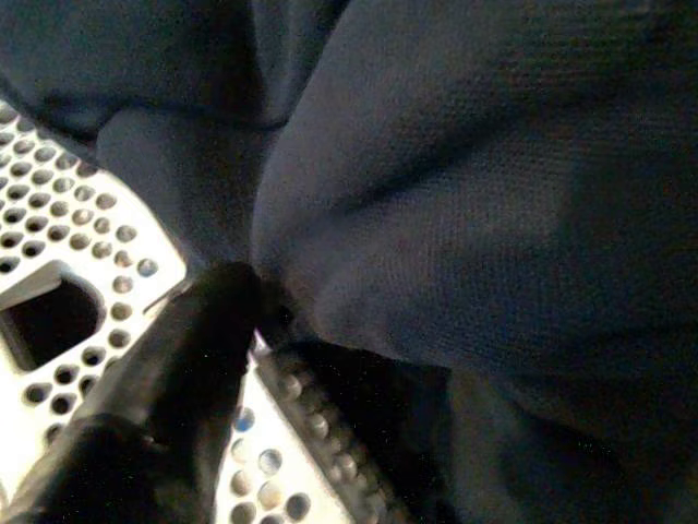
> is the camera less than 0.04 m away from the dark blue garment at (469, 197)
(yes/no)
no
> Work out how far pixel (57, 214) is from the camera's viewpoint. I need it in m. Round it. Leave out the unit.
0.12
> From where the camera is, is the perforated drum wall at (65, 219) the more distant one compared to pixel (387, 335)? (yes/no)
yes
> Ranking pixel (133, 88) and pixel (560, 132) by distance from the camera, which comes out farther?
pixel (133, 88)
